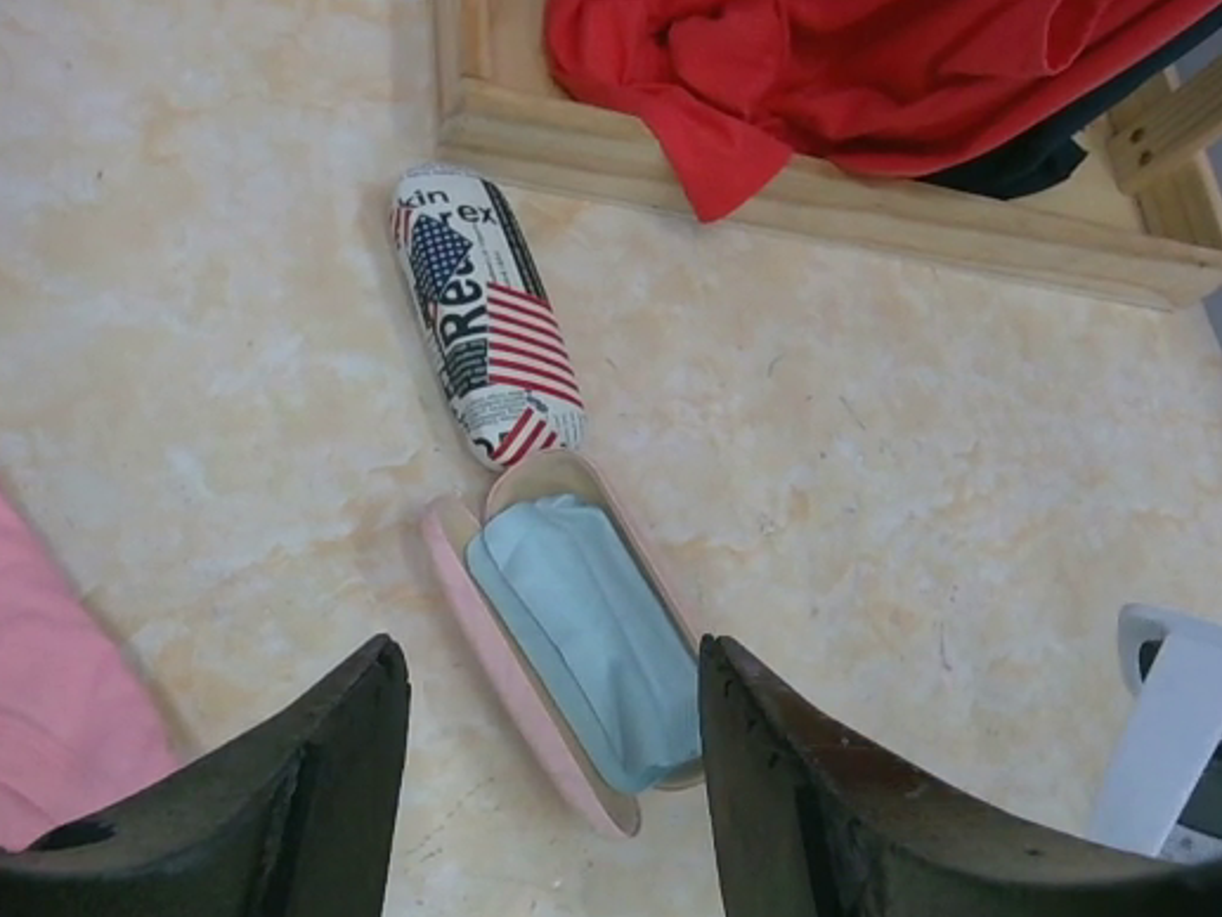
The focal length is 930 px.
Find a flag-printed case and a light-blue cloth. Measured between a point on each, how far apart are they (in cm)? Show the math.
Flag-printed case: pixel (481, 303), depth ~ 41.9 cm
Light-blue cloth: pixel (549, 563), depth ~ 41.9 cm
Gap in the image plane ~ 12.2 cm
Depth gap = 41.9 - 41.9 = 0.0 cm
Total distance = sqrt(gap in the image plane**2 + depth gap**2) = sqrt(12.2**2 + 0.0**2) = 12.2 cm
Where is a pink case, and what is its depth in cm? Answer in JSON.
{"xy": [561, 471], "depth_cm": 40.7}
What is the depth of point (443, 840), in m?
0.378
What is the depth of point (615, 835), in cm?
35.5
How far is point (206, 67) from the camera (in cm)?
45.3
